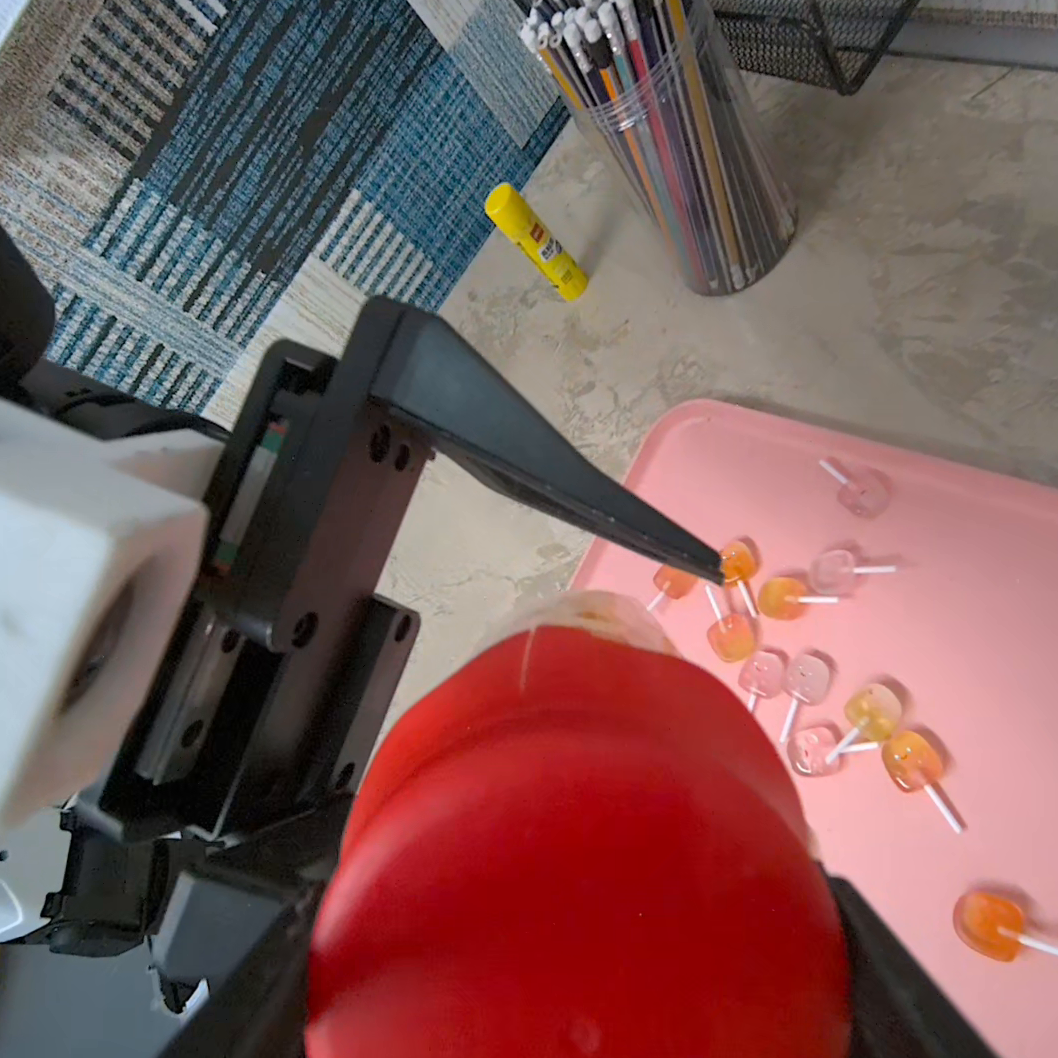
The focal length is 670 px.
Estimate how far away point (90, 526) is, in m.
0.07
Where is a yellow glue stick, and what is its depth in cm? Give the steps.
Location: (506, 207)
Edge pixels: (492, 191), (581, 293)
Span in pixels = sqrt((581 - 492)**2 + (293 - 191)**2) = 135 px
Real span ~ 9.9 cm
Distance from the camera = focal length * real span / span in pixels = 670 * 9.9 / 135 = 49.1 cm
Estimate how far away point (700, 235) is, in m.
0.42
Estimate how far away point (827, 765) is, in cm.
31.5
